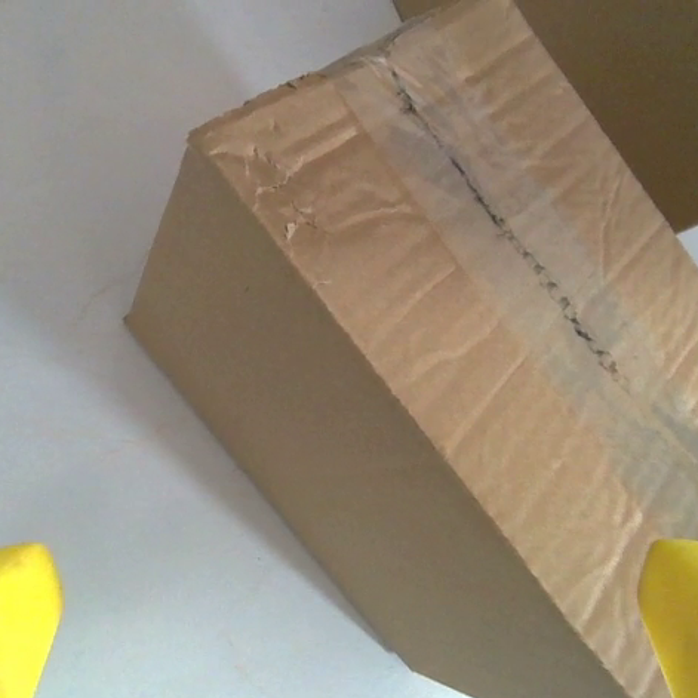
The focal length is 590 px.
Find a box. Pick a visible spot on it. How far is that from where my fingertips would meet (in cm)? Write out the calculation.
Where the fingertips would meet: pixel (348, 571), depth ≈ 9.4 cm
Box: pixel (418, 295), depth ≈ 15.3 cm
Ahead = object depth - fingertip depth = 15.3 - 9.4 = 5.9 cm
Right of the fingertips ≈ 1.9 cm
Down from the fingertips ≈ -5.0 cm
Distance = √(ahead² + right² + down²) = √(5.9² + 1.9² + (-5.0)²) = 8.0 cm
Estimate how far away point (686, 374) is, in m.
0.19
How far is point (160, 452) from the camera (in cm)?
27.5
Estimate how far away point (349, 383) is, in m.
0.16
